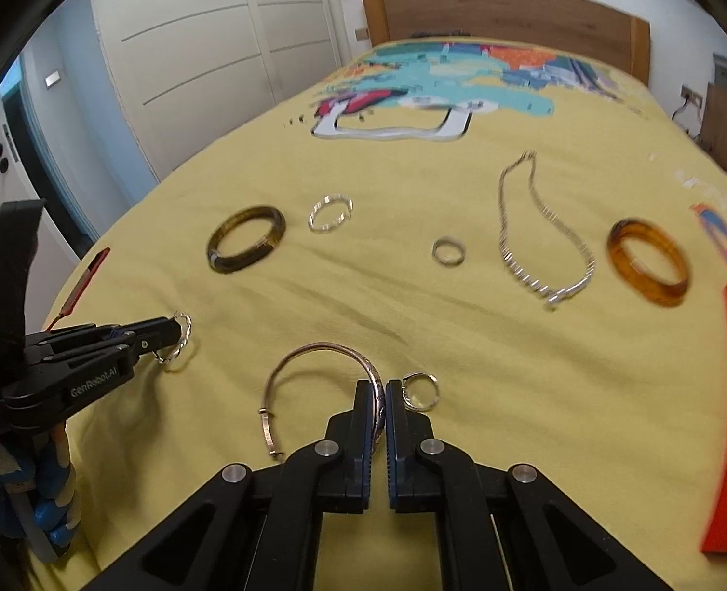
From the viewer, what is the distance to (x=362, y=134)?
1.120 ft

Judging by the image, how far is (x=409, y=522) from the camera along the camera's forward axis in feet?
0.305

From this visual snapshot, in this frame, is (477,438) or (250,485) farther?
(477,438)

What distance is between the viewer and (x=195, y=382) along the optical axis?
0.535 feet

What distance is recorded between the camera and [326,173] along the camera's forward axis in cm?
28.3

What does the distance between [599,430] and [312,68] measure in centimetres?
184.6

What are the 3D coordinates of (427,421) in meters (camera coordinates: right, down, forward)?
(0.022, 0.043, 0.093)

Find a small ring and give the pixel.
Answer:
(420,391)

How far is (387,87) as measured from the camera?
53.6 cm

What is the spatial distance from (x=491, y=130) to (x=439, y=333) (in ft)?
0.924

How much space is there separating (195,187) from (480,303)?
1.495 ft

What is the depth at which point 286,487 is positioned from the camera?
6.1 centimetres

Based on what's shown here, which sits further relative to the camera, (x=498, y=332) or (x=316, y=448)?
(x=498, y=332)

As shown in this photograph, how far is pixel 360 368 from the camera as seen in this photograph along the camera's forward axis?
146 mm

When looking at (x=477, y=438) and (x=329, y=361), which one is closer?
(x=477, y=438)

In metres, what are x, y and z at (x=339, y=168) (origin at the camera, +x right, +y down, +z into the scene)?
(-0.026, -0.129, 0.283)

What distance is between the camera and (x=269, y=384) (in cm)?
15.1

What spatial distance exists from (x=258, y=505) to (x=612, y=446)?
0.142 metres

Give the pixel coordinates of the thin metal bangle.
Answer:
(319, 353)
